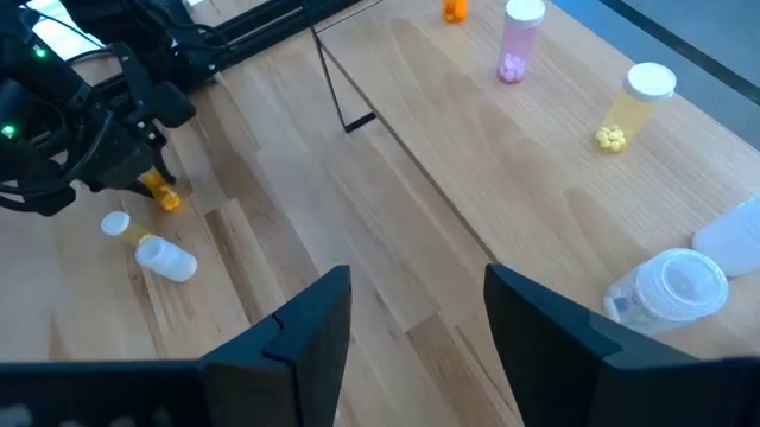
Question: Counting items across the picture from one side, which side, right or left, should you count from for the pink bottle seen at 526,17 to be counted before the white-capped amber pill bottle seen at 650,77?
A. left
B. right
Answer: A. left

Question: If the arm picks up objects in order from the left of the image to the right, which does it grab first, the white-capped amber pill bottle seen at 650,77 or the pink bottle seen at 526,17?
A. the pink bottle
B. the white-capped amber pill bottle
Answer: A. the pink bottle

